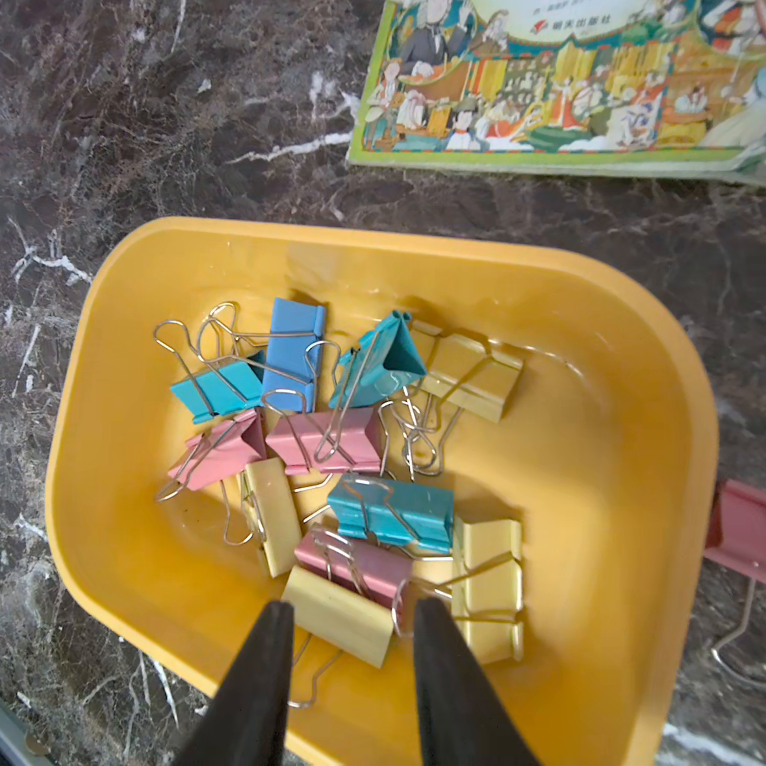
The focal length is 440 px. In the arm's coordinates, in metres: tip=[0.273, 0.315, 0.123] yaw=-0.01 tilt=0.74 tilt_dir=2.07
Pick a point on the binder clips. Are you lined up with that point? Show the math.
Binder clips: pixel (320, 446)
Going straight down, the gripper lands at: (442, 547)
Error right in the picture ≈ -0.056 m
Error up in the picture ≈ 0.038 m
Picture right, in the arm's axes = (cos(yaw), sin(yaw)) = (cos(-0.01), sin(-0.01)) = (1.000, -0.010)
Picture up, in the arm's axes = (-sin(yaw), cos(yaw)) = (0.010, 1.000)
Move = error right · picture right + error up · picture up = -0.056 · (1.000, -0.010) + 0.038 · (0.010, 1.000) = (-0.056, 0.039) m
Target = tip + move = (0.273, 0.315) + (-0.056, 0.039) = (0.217, 0.354) m
Distance to move = √((-0.056)² + 0.039²) = 0.068 m
Lined up (within 0.02 m)? 0.068 ≥ 0.02, so no
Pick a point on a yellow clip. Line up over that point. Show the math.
Yellow clip: pixel (336, 627)
Going straight down, the gripper lands at: (442, 547)
Error right in the picture ≈ -0.044 m
Error up in the picture ≈ -0.032 m
Picture right, in the arm's axes = (cos(yaw), sin(yaw)) = (cos(-0.01), sin(-0.01)) = (1.000, -0.010)
Picture up, in the arm's axes = (-sin(yaw), cos(yaw)) = (0.010, 1.000)
Move = error right · picture right + error up · picture up = -0.044 · (1.000, -0.010) + (-0.032) · (0.010, 1.000) = (-0.044, -0.032) m
Target = tip + move = (0.273, 0.315) + (-0.044, -0.032) = (0.229, 0.283) m
Distance to move = √((-0.044)² + (-0.032)²) = 0.054 m
Lined up before moving (within 0.02 m)? 0.054 ≥ 0.02, so no
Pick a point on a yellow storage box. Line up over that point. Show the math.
Yellow storage box: pixel (606, 364)
Going straight down, the gripper lands at: (442, 547)
Error right in the picture ≈ 0.063 m
Error up in the picture ≈ 0.067 m
Picture right, in the arm's axes = (cos(yaw), sin(yaw)) = (cos(-0.01), sin(-0.01)) = (1.000, -0.010)
Picture up, in the arm's axes = (-sin(yaw), cos(yaw)) = (0.010, 1.000)
Move = error right · picture right + error up · picture up = 0.063 · (1.000, -0.010) + 0.067 · (0.010, 1.000) = (0.064, 0.066) m
Target = tip + move = (0.273, 0.315) + (0.064, 0.066) = (0.337, 0.381) m
Distance to move = √(0.064² + 0.066²) = 0.092 m
Lined up before moving (within 0.02 m)? 0.092 ≥ 0.02, so no
